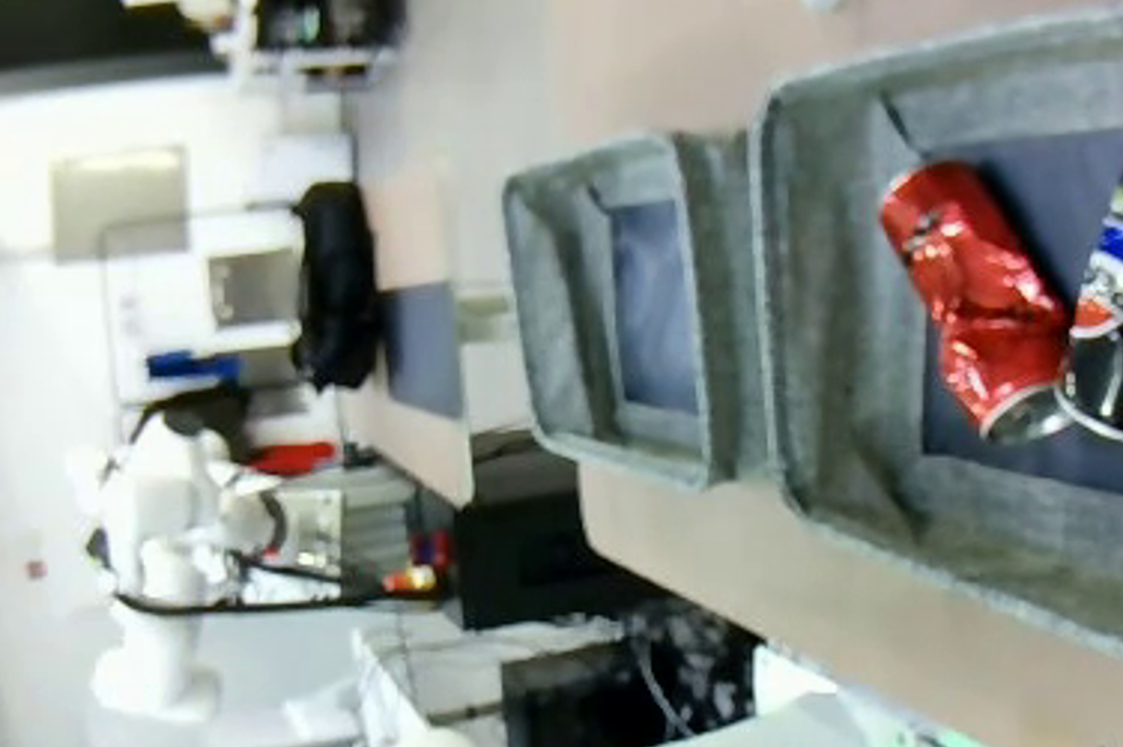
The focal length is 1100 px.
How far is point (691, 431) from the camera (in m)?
0.789
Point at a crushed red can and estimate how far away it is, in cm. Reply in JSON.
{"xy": [1002, 321], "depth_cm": 45.4}
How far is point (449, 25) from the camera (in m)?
4.049
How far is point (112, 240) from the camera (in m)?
5.292
